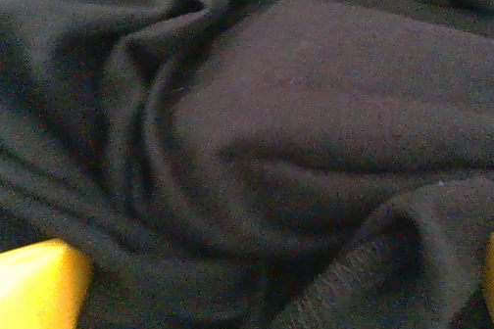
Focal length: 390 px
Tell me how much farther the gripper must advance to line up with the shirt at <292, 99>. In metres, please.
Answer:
0.02 m
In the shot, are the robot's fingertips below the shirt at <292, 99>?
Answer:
yes
